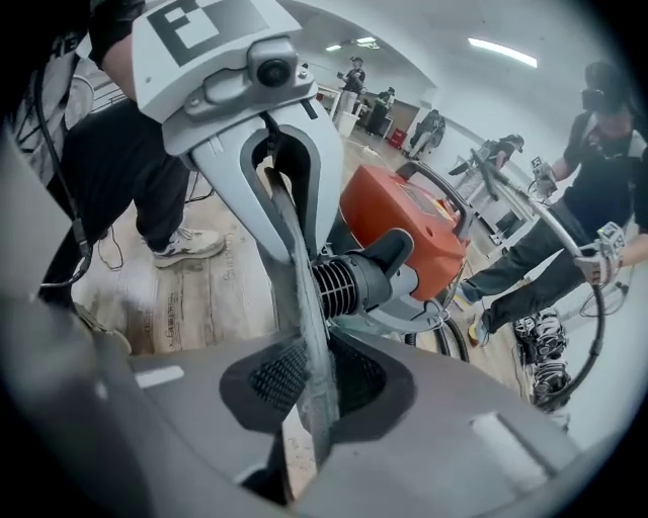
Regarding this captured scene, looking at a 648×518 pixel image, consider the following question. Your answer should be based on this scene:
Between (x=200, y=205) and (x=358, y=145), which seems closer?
(x=200, y=205)

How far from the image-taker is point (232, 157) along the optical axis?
8.2 cm

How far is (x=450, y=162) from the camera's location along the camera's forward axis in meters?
2.745

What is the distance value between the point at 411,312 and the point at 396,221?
0.411 ft

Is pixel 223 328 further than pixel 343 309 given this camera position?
Yes

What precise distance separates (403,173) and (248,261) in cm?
52.8

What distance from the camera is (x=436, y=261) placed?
0.482ft

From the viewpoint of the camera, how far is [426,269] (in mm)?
156

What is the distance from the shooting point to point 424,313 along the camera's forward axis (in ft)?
0.618

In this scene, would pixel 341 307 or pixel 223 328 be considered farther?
pixel 223 328

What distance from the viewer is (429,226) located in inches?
6.05

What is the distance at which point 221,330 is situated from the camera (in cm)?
36.8

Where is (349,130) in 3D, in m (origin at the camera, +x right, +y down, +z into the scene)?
(0.449, -2.215, 2.280)

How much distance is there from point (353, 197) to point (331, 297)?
134mm

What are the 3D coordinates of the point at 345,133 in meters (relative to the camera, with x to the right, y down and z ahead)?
(0.380, -2.179, 2.326)

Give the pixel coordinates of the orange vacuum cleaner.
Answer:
[405,228]

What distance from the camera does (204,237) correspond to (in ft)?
1.623

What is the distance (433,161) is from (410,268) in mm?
4661
